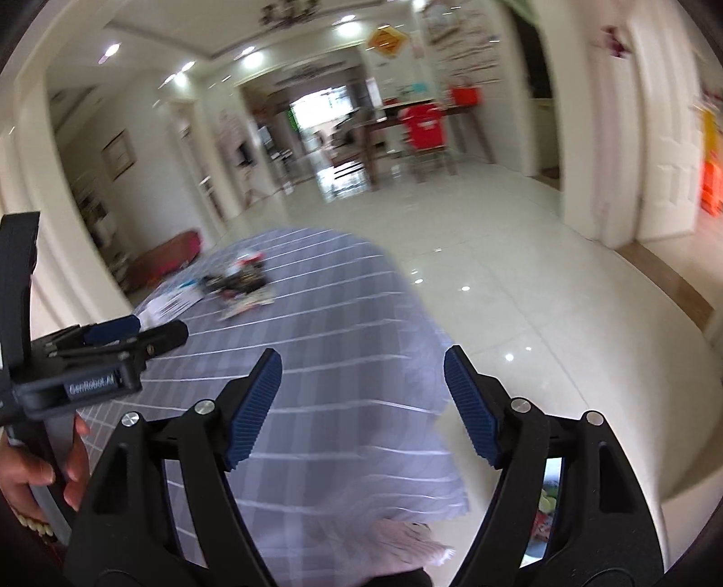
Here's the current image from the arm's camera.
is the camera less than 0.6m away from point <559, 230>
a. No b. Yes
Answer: a.
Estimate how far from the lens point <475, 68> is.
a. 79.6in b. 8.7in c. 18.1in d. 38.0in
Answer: a.
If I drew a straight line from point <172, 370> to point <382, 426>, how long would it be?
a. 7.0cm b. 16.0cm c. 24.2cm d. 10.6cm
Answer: c.
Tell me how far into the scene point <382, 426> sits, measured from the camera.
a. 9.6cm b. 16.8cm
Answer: b.
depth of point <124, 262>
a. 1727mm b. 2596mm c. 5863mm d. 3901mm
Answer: b.
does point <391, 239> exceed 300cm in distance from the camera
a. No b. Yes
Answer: a.
